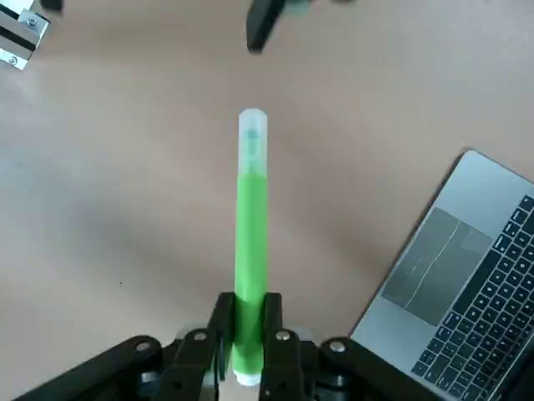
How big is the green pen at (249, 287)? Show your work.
Real size ≈ 12.8 cm
Opposite edges: (248, 385), (253, 109)
Size in the image = √((253 − 248)² + (385 − 109)²) = 276 px
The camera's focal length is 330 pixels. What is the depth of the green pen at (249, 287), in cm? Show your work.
Distance = focal length × real size ÷ size in the image = 330 × 12.8 ÷ 276 = 15.3 cm
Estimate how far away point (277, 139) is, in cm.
42.5
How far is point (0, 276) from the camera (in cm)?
46.9
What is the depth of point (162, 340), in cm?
45.9
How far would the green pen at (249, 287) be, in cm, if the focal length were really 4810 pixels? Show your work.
Distance = focal length × real size ÷ size in the image = 4810 × 12.8 ÷ 276 = 223.1 cm
